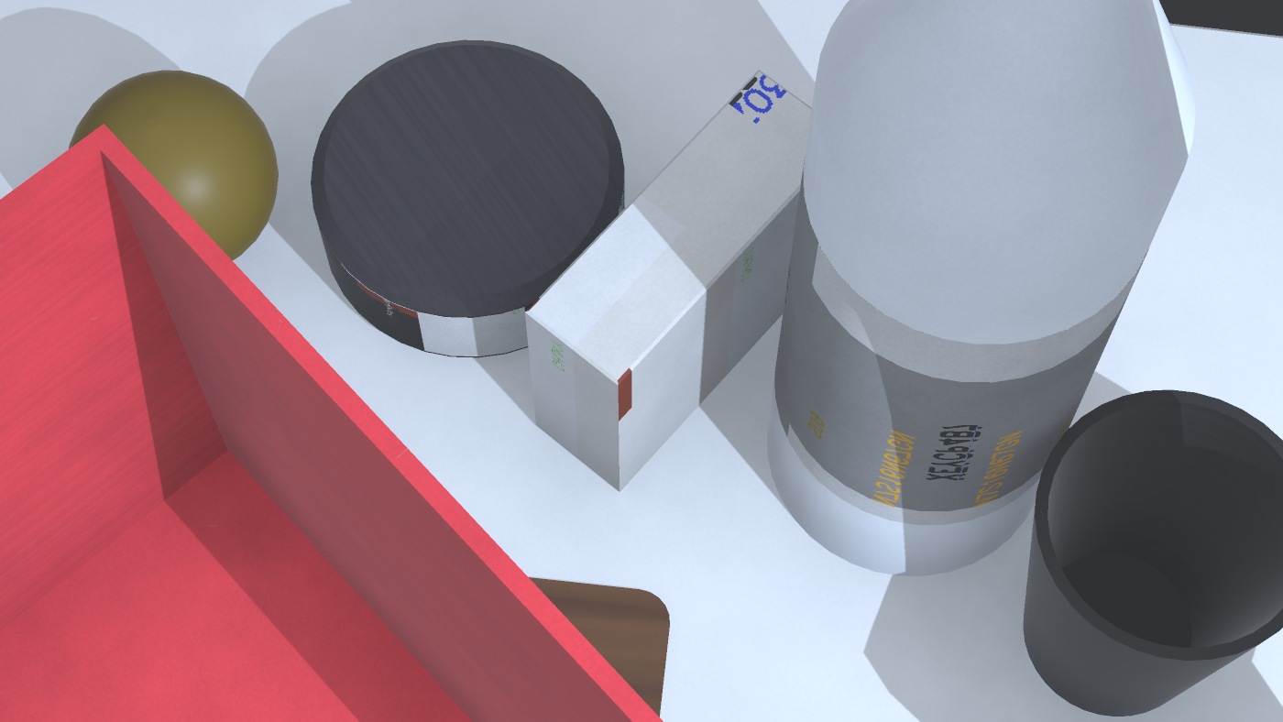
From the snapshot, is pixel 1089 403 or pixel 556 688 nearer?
pixel 556 688

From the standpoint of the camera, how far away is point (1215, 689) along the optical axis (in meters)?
0.614

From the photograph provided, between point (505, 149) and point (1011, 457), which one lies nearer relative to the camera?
point (1011, 457)

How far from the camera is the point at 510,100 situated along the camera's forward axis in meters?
0.645

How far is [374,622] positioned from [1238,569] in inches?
8.70

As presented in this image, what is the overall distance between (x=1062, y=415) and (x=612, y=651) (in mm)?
140

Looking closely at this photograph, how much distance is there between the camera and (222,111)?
2.052ft

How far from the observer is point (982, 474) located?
56.0 cm

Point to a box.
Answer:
[672,287]

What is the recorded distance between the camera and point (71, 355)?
0.537 meters

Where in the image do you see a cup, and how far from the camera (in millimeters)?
(1154, 550), 617 millimeters

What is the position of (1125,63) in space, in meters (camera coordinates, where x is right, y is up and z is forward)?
(0.089, 0.054, 0.431)

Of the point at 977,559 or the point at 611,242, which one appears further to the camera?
the point at 977,559

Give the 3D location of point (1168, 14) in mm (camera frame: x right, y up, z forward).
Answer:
(210, 138, 939)

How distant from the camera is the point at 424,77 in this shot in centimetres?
64.7

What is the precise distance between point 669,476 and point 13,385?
0.186 metres

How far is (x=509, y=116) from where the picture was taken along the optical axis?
0.643 metres

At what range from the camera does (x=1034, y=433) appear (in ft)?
1.797

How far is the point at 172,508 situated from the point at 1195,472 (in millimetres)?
266
